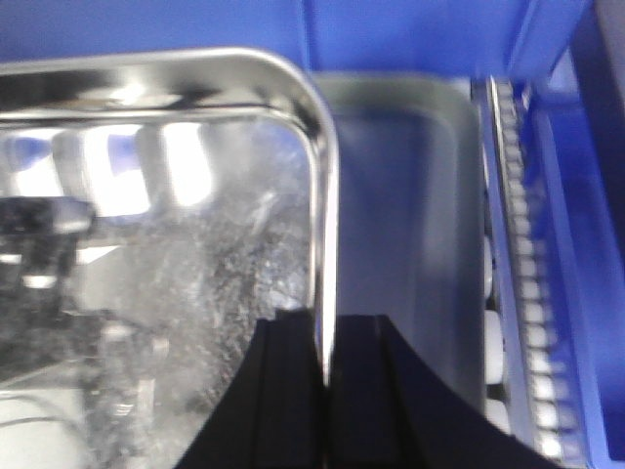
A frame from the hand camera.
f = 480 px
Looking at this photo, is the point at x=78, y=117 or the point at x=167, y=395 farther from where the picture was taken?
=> Between the point at x=167, y=395 and the point at x=78, y=117, the one that lies farther from the camera is the point at x=78, y=117.
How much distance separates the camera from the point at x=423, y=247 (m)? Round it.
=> The depth of the point at x=423, y=247 is 0.22 m.
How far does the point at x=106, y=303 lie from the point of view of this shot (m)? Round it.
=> From the look of it, the point at x=106, y=303 is 0.20 m from the camera.
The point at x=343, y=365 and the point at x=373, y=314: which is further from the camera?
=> Given the point at x=343, y=365 and the point at x=373, y=314, the farther one from the lens is the point at x=373, y=314.
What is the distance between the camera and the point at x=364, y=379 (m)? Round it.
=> Along the camera's viewing axis, the point at x=364, y=379 is 0.09 m out.
